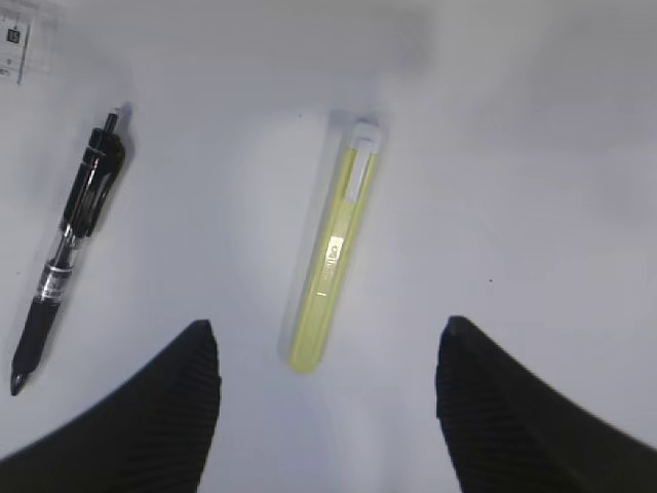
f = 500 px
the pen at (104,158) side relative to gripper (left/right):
Left
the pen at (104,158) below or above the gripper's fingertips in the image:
Above
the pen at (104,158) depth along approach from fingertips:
11.7 cm
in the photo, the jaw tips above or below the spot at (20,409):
Above
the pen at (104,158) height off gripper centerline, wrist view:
0.9 cm up
